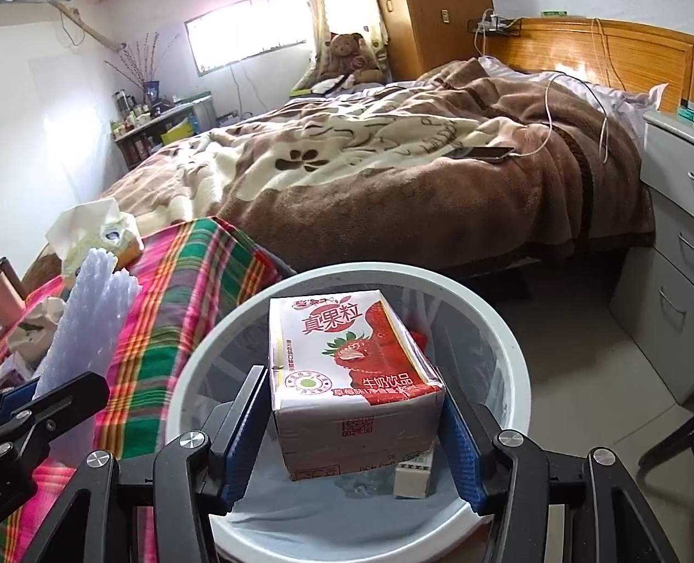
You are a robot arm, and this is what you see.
**Question:** Q: distance between the strawberry milk carton located at column 354, row 365 and the surface at column 419, row 62? Answer 'N/A' if you can't see it.
**Answer:** Around 2.03 m.

